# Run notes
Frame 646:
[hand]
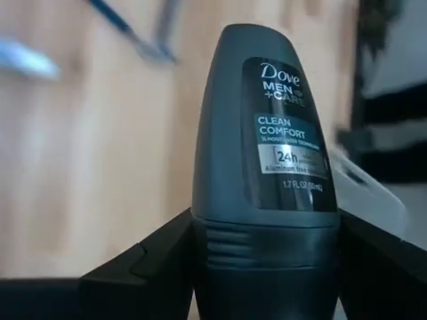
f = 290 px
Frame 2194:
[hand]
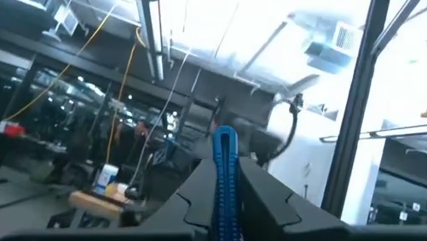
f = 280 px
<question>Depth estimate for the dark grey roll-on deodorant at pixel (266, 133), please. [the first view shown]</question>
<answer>about 0.079 m</answer>
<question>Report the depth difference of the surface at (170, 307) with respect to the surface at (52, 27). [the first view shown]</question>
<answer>about -0.223 m</answer>
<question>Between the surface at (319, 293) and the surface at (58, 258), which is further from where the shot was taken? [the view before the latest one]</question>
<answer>the surface at (58, 258)</answer>
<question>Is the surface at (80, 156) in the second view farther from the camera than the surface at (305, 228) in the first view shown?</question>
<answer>yep</answer>
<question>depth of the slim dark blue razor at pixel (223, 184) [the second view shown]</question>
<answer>about 0.094 m</answer>
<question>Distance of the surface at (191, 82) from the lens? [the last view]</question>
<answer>about 4.906 m</answer>
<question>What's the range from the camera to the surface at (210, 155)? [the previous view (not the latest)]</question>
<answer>about 0.081 m</answer>
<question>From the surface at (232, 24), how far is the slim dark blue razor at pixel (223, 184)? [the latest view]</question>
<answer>about 3.607 m</answer>
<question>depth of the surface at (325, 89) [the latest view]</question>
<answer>about 4.130 m</answer>
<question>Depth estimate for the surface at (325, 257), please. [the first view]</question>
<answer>about 0.075 m</answer>
